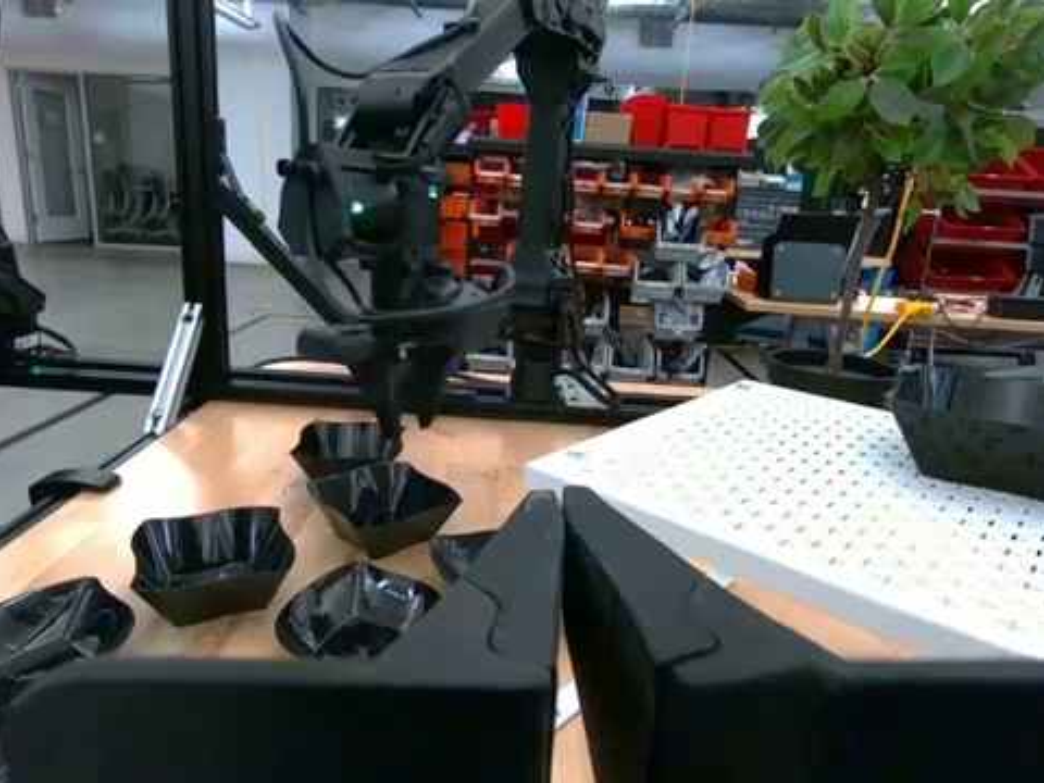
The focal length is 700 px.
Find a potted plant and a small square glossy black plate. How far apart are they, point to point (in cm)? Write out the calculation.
Potted plant: at (899, 88), depth ≈ 50.3 cm
Small square glossy black plate: at (216, 555), depth ≈ 44.2 cm
Offset across the image ≈ 57.3 cm
Depth offset = 50.3 − 44.2 = 6.1 cm
Straight-line distance = √(offset across the image² + depth offset²) = √(57.3² + 6.1²) = 57.6 cm
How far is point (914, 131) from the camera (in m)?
0.519
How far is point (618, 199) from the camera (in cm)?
223.3
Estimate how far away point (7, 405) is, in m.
3.219
